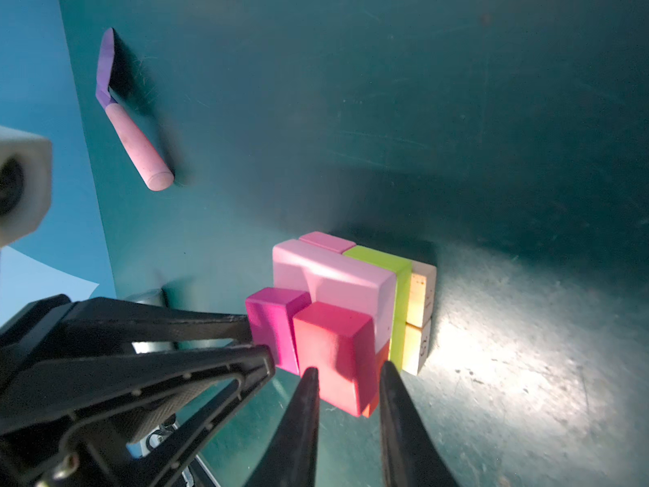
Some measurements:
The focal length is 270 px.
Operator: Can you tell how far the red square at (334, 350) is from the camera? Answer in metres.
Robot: 0.103 m
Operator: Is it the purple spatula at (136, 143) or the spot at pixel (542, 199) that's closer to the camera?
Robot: The spot at pixel (542, 199)
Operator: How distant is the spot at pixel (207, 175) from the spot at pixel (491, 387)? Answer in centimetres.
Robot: 25.1 cm
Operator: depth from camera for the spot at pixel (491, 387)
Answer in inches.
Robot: 5.0 in
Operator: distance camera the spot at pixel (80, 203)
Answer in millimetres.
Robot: 526 mm
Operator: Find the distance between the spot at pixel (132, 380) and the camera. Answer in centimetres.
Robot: 10.0 cm
